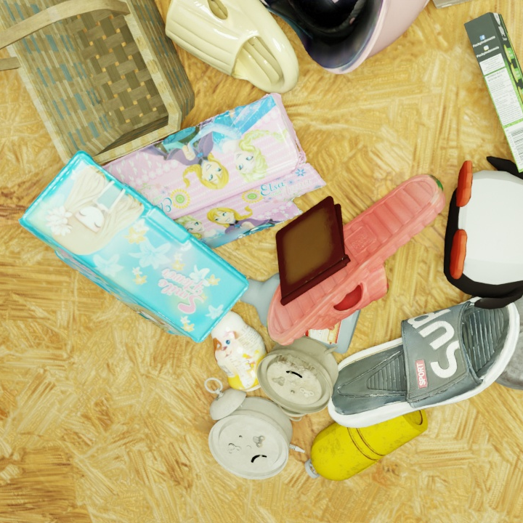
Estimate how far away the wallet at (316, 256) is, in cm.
73.9
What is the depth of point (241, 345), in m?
0.79
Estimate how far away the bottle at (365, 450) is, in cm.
82.9
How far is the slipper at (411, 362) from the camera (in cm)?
74.2
